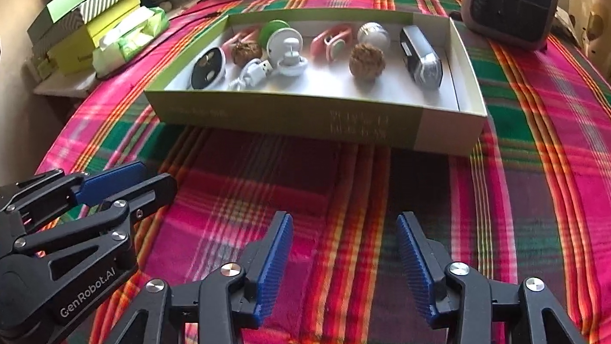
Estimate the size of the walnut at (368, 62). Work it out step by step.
Physical size ≈ 2.7 cm
Edges: (350, 58), (385, 66)
Size in the image = √((385 - 350)² + (66 - 58)²) = 36 px
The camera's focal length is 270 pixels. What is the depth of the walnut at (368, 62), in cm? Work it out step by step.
Distance from the camera = focal length · physical size / size in the image = 270 · 2.7 / 36 = 20.2 cm
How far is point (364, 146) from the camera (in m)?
0.165
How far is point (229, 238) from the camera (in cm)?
12.8
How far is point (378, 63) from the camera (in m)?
0.191
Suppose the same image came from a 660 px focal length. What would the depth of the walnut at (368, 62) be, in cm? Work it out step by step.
Distance from the camera = focal length · physical size / size in the image = 660 · 2.7 / 36 = 49.5 cm
